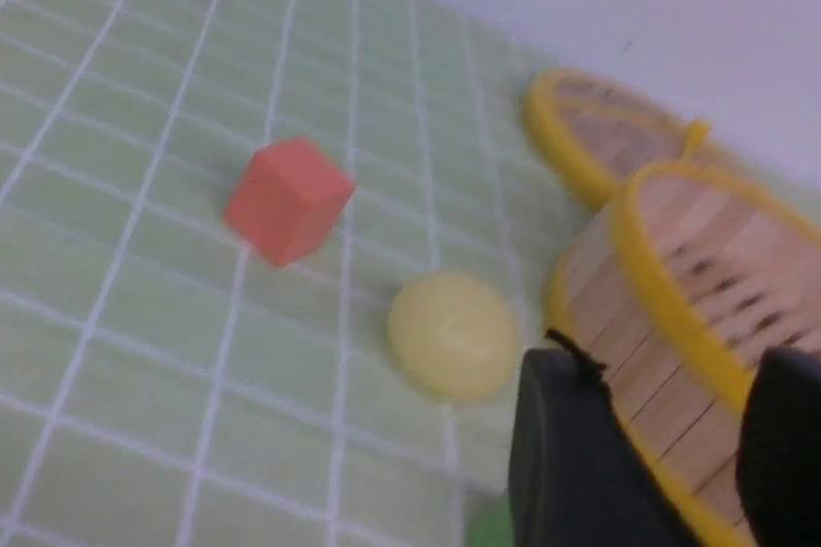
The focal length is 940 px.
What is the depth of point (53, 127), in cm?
40.2
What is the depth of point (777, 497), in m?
0.105
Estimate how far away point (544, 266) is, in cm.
51.1
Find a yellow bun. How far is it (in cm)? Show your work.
Pixel: (452, 328)
Endpoints: (428, 390), (479, 281)
Apparent size = √((479 - 428)² + (390 - 281)²) = 120 px
Physical size ≈ 5.0 cm
Distance from the camera = focal length × physical size / apparent size = 940 × 5.0 / 120 = 39.2 cm
